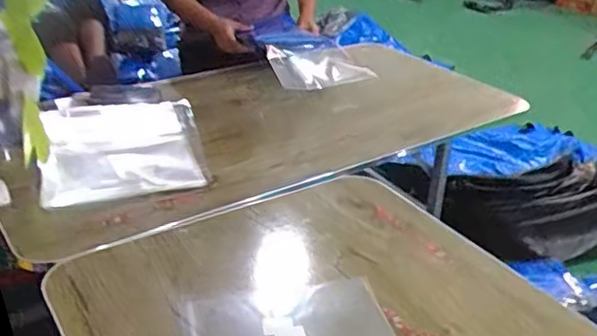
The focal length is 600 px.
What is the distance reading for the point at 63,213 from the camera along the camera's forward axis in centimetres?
91.4

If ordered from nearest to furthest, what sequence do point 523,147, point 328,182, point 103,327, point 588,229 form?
point 103,327, point 328,182, point 588,229, point 523,147

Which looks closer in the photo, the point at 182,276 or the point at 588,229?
the point at 182,276

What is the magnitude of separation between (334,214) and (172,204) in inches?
10.17

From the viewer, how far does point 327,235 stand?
2.999 feet

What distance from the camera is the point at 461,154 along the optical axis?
6.287 ft

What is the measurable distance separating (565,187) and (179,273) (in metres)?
1.219

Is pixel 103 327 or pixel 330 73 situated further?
pixel 330 73

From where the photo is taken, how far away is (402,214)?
3.243 ft

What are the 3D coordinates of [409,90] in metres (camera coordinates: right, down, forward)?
(0.250, -0.175, 1.354)

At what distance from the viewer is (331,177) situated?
1.064 m

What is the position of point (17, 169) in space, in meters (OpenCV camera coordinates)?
(-0.471, 0.002, 1.006)

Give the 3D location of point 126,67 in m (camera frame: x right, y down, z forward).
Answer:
(-0.605, -0.354, 2.115)

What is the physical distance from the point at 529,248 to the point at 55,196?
46.65 inches

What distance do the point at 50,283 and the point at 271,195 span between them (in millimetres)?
359

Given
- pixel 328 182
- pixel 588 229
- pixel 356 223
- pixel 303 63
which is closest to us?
pixel 356 223

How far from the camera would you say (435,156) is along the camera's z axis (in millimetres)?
1548

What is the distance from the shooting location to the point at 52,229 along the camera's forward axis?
90.7 cm

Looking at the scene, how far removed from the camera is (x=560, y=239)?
5.112ft

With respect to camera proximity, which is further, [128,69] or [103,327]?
[128,69]

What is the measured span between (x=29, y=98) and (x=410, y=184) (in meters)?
0.997

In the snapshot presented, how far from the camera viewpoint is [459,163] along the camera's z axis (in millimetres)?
1896

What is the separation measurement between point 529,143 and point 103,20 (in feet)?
4.624
